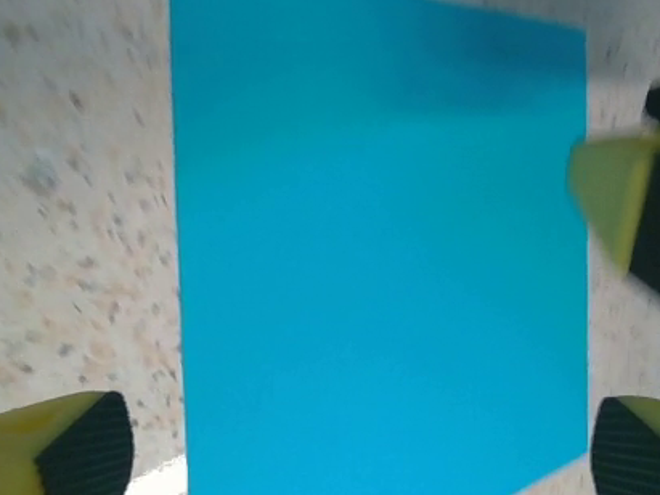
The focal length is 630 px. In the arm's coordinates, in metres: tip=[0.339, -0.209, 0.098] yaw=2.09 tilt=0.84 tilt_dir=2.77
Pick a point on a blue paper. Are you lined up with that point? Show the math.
Blue paper: at (386, 237)
Going straight down, the gripper lands at: (143, 334)
Gap right in the image ≈ 0.082 m
Gap up in the image ≈ 0.022 m
Image right, in the arm's axes = (cos(yaw), sin(yaw)) = (cos(2.09), sin(2.09)) = (-0.496, 0.868)
Image up, in the arm's axes = (-sin(yaw), cos(yaw)) = (-0.868, -0.496)
Move = gap right × image right + gap up × image up = 0.082 × (-0.496, 0.868) + 0.022 × (-0.868, -0.496) = (-0.060, 0.060) m
Target = tip + move = (0.339, -0.209) + (-0.060, 0.060) = (0.279, -0.149) m
Distance to move = √((-0.060)² + 0.060²) = 0.085 m
Lined up (within 0.02 m)? 0.085 ≥ 0.02, so no
